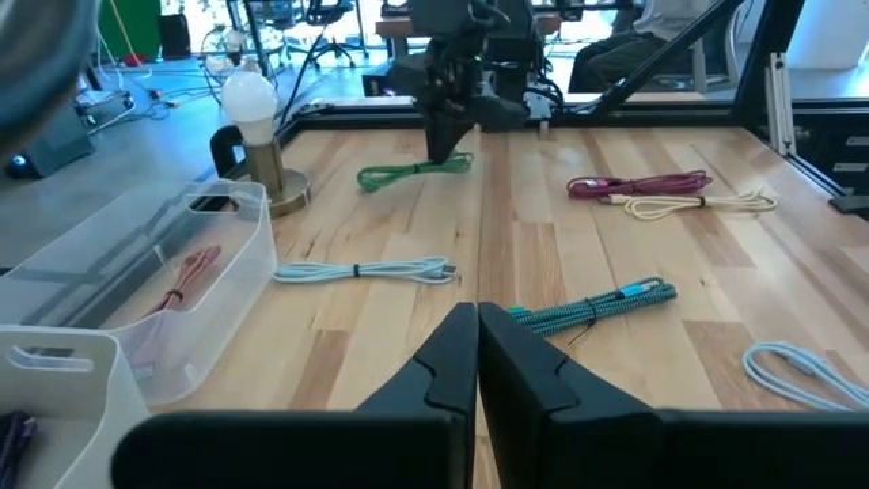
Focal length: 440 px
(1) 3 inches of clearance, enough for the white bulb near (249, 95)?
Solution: yes
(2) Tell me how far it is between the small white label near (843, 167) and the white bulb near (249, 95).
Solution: about 34.1 inches
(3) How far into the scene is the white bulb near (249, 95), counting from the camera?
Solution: about 18.3 inches
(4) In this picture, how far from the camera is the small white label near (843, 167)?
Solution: about 26.9 inches
